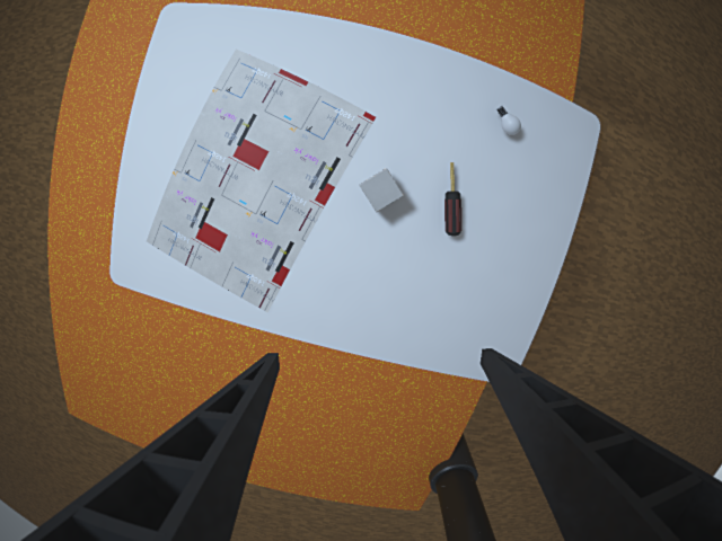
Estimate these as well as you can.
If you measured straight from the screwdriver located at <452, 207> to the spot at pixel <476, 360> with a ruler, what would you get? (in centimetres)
About 23.3 cm, straight-line.

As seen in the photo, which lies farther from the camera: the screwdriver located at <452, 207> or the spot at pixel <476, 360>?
Farther: the spot at pixel <476, 360>

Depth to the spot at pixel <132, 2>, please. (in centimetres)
Close to 35.1 cm.

